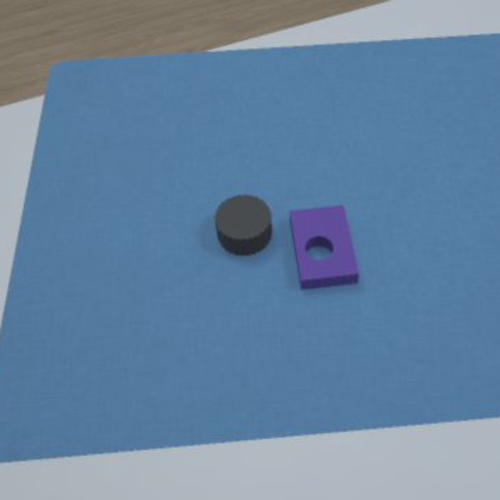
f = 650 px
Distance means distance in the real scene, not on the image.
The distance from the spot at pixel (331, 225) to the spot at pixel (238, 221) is 78 millimetres.
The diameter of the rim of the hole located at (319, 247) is 24 millimetres.
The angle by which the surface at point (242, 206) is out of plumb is 90 degrees.
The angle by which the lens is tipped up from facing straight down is 35 degrees.
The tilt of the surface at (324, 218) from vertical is 90 degrees.
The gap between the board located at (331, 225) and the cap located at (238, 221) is 16 millimetres.
